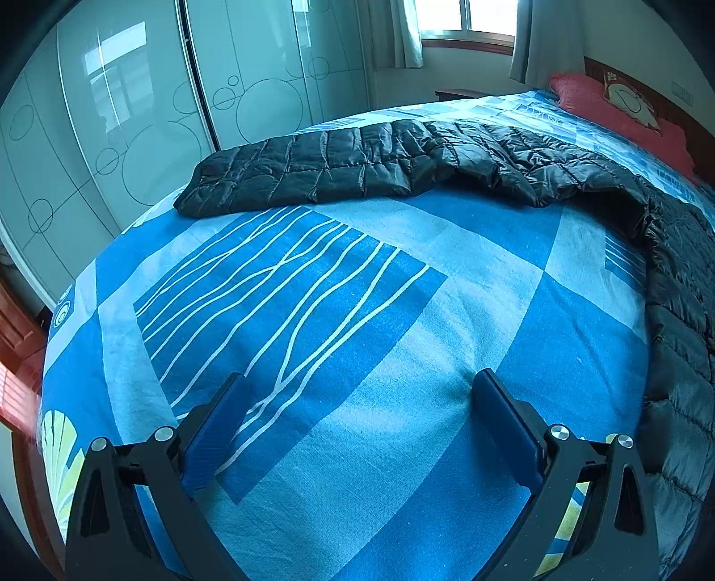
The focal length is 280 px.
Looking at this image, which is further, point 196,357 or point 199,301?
point 199,301

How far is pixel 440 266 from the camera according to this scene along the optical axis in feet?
0.463

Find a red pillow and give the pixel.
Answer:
(596, 106)

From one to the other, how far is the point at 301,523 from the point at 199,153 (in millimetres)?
1748

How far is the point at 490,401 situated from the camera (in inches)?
3.43

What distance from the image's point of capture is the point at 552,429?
0.205ft

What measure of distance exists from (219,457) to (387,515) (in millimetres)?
61

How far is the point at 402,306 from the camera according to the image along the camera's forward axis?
0.127 m

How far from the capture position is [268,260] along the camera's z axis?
0.155 m

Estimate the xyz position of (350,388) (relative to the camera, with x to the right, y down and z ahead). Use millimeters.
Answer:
(-4, 35, 104)

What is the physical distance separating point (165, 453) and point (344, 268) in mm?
119

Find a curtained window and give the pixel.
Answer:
(464, 22)

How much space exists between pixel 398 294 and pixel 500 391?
0.066m

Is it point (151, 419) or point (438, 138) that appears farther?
point (438, 138)

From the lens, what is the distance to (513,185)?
16.1cm

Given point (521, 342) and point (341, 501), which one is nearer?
point (341, 501)

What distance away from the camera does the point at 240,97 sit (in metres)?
1.198

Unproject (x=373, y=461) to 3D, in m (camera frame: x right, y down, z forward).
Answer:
(0.004, 0.058, 0.085)

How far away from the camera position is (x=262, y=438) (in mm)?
91

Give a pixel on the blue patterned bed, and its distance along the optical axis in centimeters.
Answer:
(357, 291), 13.4 centimeters
